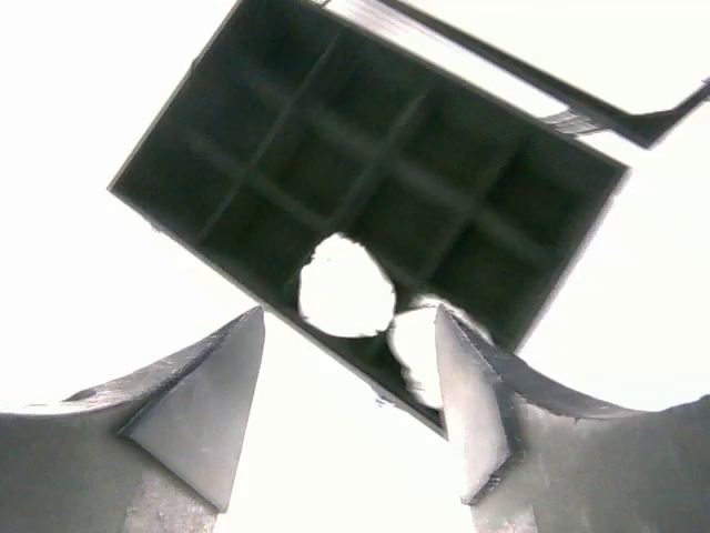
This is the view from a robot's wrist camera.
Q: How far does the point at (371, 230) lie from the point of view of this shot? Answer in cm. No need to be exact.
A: Roughly 37 cm.
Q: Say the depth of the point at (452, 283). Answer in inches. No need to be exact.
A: Roughly 14 in.
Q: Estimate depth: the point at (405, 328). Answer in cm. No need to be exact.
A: Roughly 33 cm.
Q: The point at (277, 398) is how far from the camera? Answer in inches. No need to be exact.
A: Roughly 15 in.
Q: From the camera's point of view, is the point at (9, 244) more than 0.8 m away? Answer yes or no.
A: No.
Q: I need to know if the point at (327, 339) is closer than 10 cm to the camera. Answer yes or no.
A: No.
